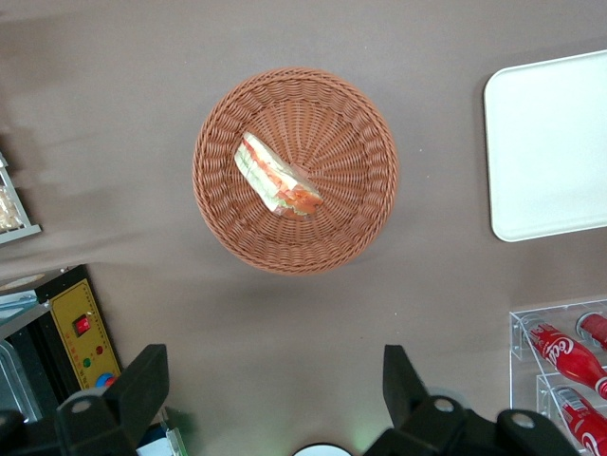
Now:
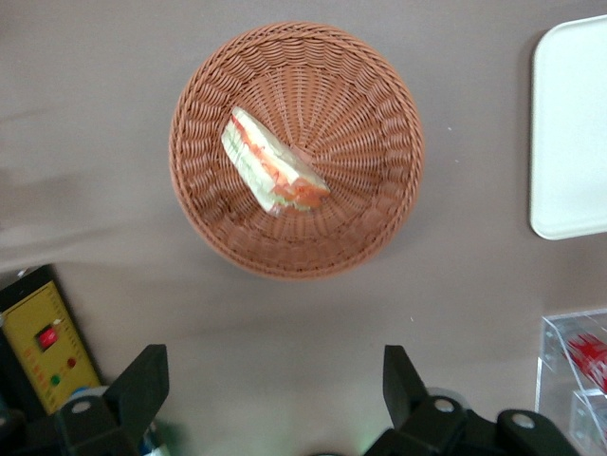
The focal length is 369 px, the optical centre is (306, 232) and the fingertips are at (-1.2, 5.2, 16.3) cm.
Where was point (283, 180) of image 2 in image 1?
[284, 187]
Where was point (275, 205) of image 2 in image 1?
[278, 207]
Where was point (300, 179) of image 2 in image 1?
[298, 185]
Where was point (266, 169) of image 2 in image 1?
[271, 179]
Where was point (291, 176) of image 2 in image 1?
[291, 183]
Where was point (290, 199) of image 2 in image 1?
[290, 203]
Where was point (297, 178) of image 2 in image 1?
[296, 185]
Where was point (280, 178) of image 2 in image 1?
[282, 185]
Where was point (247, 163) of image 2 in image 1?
[255, 175]
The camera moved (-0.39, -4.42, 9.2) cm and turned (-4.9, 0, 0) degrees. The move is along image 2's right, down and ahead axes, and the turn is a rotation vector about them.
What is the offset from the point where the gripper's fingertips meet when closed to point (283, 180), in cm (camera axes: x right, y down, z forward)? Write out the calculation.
Match in image 1: (284, 187)
Lens distortion: small
Corrected for the turn = (284, 187) rotated by (4.9, 0, 0) degrees = (284, 155)
Shift in y = 155 - 180 = -25 px
Pixels from centre = 155 - 232 = -77 px
Depth = (focal length × move down - pixels from centre × move ahead) / shift = (369 × (-4.42) - (-77) × 9.2) / (-25) = (-1630.98 - (-708.4)) / (-25) = -922.58 / (-25) = 36.9 cm
Right of the camera = (x - centre x) × depth / focal length = (283 - 306) × 36.9 / 369 = -2.3 cm
Down from the camera = (y - centre y) × depth / focal length = (180 - 232) × 36.9 / 369 = -5.2 cm
From the fingertips = (right, down, depth) - fingertips = (-2.3, -5.2, 36.9) - (-1.2, 5.2, 16.3) = (-1.1, -10.4, 20.6) cm
Is that point where the fingertips would close? no
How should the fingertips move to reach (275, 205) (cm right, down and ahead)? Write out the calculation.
Match in image 1: (278, 207)
Lens distortion: small
Corrected for the turn = (278, 207) rotated by (4.9, 0, 0) degrees = (278, 175)
Shift in y = 175 - 205 = -30 px
Pixels from centre = 175 - 232 = -57 px
Depth = (focal length × move down - pixels from centre × move ahead) / shift = (369 × (-4.42) - (-57) × 9.2) / (-30) = (-1630.98 - (-524.4)) / (-30) = -1106.58 / (-30) = 36.9 cm
Right of the camera = (x - centre x) × depth / focal length = (275 - 306) × 36.9 / 369 = -3.1 cm
Down from the camera = (y - centre y) × depth / focal length = (205 - 232) × 36.9 / 369 = -2.7 cm
From the fingertips = (right, down, depth) - fingertips = (-3.1, -2.7, 36.9) - (-1.2, 5.2, 16.3) = (-1.9, -7.9, 20.6) cm
Is that point where the fingertips would close? no
